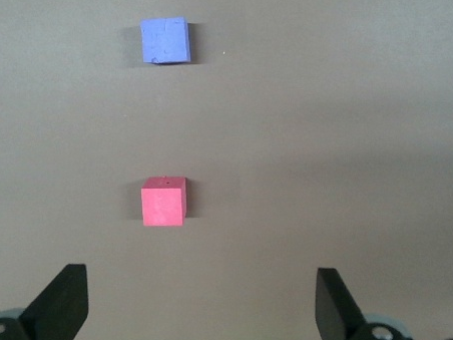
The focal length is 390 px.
Teleop here, how wide is the pinkish-red cube near (164, 202) so I can set the jaws (centimetres)?
=> about 6.7 cm
What's the distance to the purple-blue cube near (165, 41) from the camera position (centimetres)?
=> about 53.9 cm
